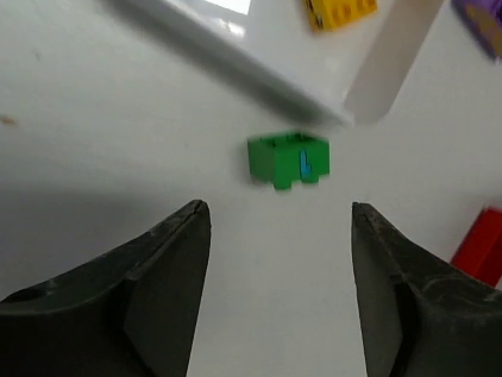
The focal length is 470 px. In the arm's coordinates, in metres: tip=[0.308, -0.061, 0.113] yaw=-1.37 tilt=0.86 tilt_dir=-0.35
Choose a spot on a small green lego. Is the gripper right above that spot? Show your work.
Small green lego: at (282, 158)
Where the gripper would land: (181, 162)
Offset right in the image ~ 0.039 m
Offset up in the image ~ 0.003 m
Image right, in the arm's axes = (cos(yaw), sin(yaw)) = (cos(-1.37), sin(-1.37)) = (0.199, -0.980)
Image up, in the arm's axes = (-sin(yaw), cos(yaw)) = (0.980, 0.199)
Move = offset right * image right + offset up * image up = 0.039 * (0.199, -0.980) + 0.003 * (0.980, 0.199) = (0.011, -0.038) m
Goal = tip + move = (0.308, -0.061) + (0.011, -0.038) = (0.319, -0.099) m
Distance to move = sqrt(0.011**2 + (-0.038)**2) = 0.040 m
Lined up (within 0.02 m)? 0.040 >= 0.02, so no
